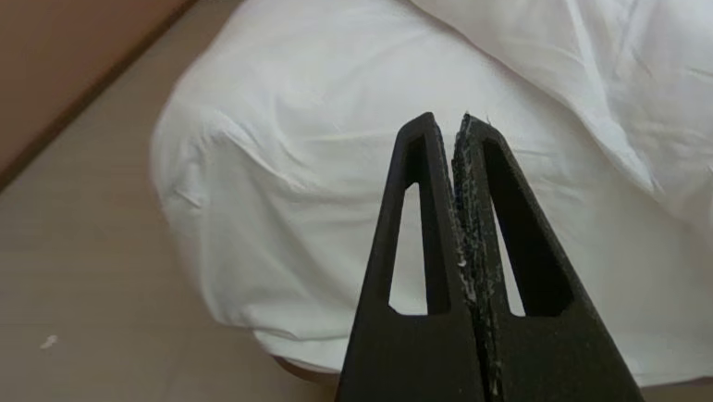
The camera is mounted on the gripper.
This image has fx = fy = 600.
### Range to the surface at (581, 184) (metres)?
0.500

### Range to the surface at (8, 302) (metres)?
1.074

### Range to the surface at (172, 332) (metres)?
1.009

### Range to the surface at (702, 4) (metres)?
0.441

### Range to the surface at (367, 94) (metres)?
0.534

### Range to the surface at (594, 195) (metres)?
0.502

